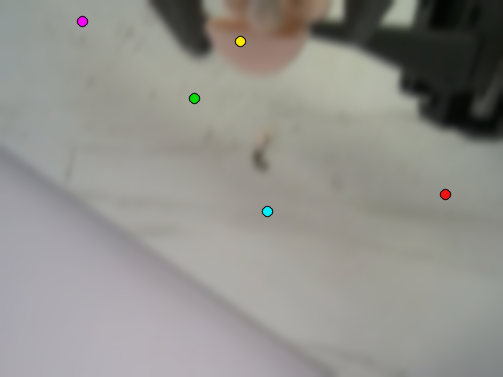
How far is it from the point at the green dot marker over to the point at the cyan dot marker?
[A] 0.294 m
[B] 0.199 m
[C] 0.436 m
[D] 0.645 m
B
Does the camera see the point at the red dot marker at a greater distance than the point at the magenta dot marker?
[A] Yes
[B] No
B
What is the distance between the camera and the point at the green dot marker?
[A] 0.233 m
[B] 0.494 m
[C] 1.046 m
B
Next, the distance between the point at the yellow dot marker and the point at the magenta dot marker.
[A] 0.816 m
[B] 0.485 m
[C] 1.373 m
B
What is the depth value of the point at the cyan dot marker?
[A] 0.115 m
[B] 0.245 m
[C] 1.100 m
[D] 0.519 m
D
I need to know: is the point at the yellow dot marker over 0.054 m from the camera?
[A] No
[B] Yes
B
